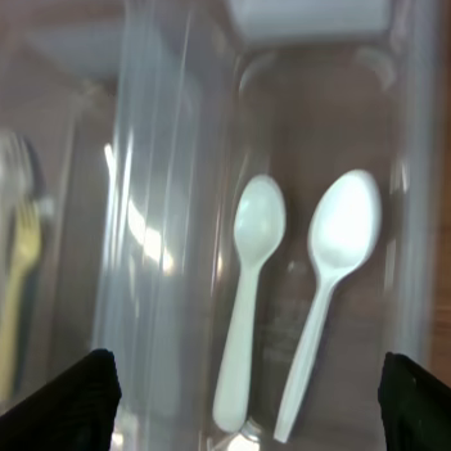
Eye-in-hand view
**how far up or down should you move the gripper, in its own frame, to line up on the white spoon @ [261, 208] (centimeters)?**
3.7 down

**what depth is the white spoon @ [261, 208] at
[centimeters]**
27.3

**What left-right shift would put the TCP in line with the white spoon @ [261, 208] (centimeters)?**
0.8 to the right

